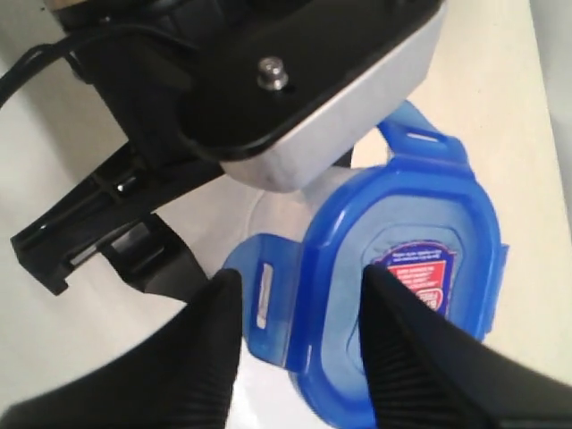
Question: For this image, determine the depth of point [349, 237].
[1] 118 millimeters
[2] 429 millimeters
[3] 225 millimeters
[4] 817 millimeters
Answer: [1]

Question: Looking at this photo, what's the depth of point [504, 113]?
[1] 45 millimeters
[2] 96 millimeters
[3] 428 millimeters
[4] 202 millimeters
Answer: [3]

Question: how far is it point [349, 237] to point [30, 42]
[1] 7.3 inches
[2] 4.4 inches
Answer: [1]

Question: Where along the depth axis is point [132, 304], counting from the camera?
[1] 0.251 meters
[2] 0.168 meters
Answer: [1]

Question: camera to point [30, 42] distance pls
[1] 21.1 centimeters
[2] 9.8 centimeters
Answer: [1]

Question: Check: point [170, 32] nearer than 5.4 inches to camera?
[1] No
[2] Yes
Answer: [2]

